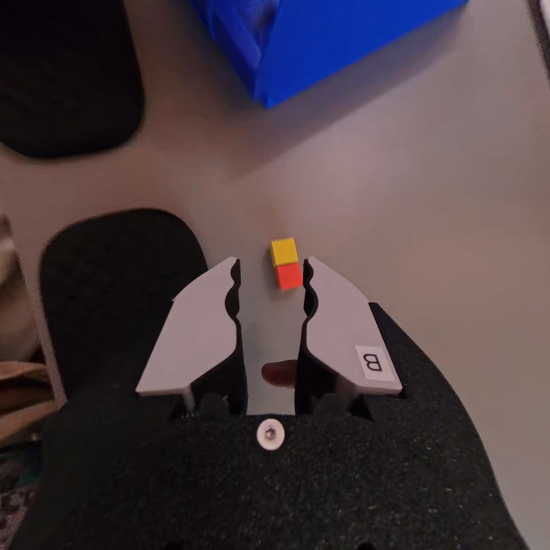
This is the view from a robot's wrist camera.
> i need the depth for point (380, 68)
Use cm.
23.6
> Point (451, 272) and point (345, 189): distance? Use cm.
13.8
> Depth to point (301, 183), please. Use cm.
22.3
